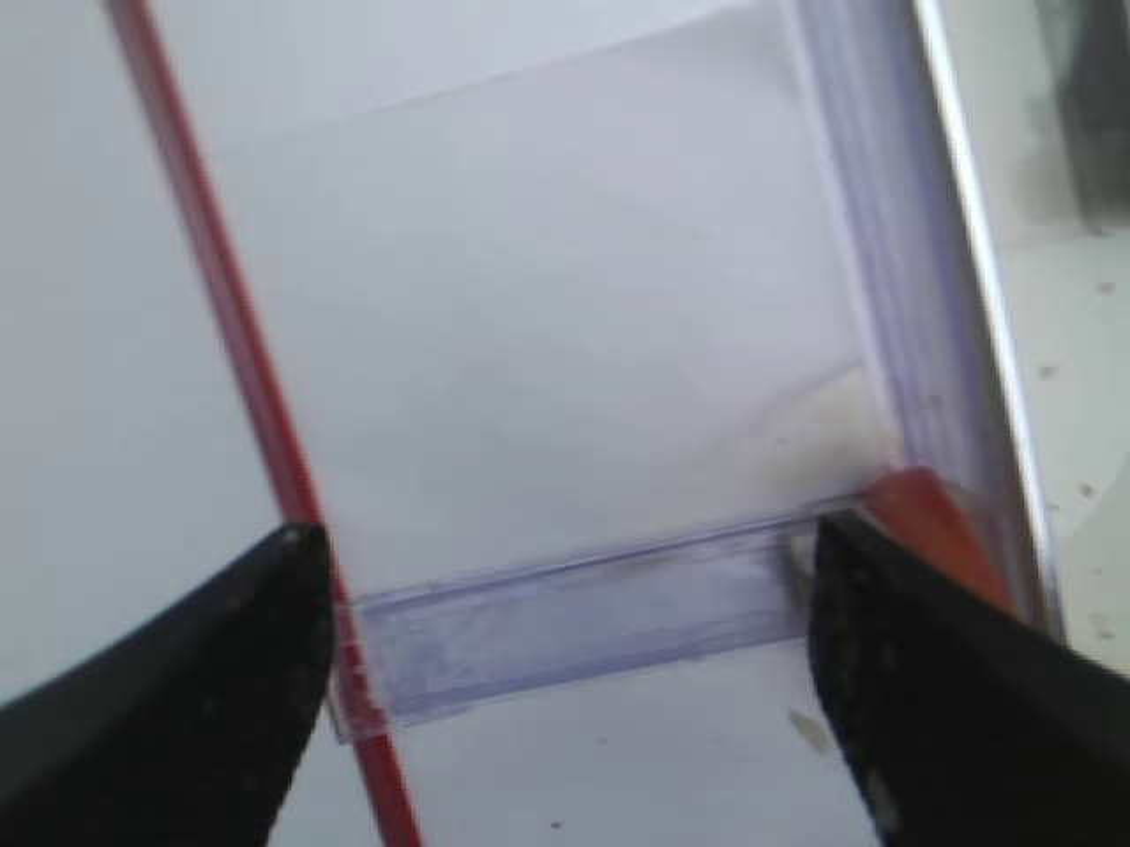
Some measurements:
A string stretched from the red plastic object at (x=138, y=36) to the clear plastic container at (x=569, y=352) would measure 132 mm.
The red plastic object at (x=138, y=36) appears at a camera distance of 216 mm.
